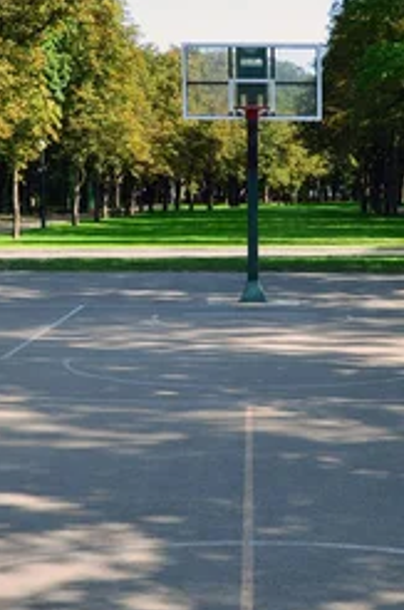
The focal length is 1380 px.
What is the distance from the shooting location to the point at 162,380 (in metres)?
16.3

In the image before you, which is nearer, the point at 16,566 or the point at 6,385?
the point at 16,566

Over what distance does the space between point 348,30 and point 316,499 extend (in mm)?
57673

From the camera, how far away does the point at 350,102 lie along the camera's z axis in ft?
230

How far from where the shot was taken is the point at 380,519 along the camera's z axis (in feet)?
30.5

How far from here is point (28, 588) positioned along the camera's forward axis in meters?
7.76

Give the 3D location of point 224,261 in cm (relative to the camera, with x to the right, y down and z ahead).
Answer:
(63, -121, 3840)

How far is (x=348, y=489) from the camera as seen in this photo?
1026 centimetres

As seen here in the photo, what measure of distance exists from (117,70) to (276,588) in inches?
2657

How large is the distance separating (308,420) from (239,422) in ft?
2.28

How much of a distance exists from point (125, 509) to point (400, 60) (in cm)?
4664

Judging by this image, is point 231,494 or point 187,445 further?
point 187,445

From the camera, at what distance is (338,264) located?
37.6 m

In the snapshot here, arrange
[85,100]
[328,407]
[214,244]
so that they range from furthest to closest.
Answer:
[85,100]
[214,244]
[328,407]

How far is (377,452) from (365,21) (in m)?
51.2

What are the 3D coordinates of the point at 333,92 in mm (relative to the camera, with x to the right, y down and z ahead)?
(7542, -12157, 78867)

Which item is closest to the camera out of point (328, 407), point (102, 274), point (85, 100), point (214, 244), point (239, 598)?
point (239, 598)

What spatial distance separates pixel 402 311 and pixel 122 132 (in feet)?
166

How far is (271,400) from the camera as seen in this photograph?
48.6 ft

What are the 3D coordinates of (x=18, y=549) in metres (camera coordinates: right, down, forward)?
(-1.14, 1.52, 8.66)

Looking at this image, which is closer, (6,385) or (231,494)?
(231,494)

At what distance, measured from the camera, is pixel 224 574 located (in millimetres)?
7973

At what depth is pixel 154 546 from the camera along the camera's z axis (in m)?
8.62
